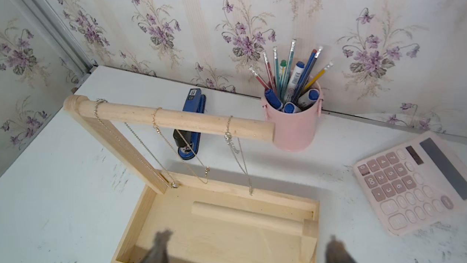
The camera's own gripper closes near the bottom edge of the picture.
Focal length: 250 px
[request] which way to nudge the arm for the pen cup @ (292, 126), left or right
Answer in a sentence.
[reply] To bring the tool in line with the pen cup @ (292, 126), nudge it right.
[request] Tool tip moves 15 cm along its heading. Still short of the pen cup @ (292, 126) afterwards? Write 1 for yes and 0 for no.
[reply] 1
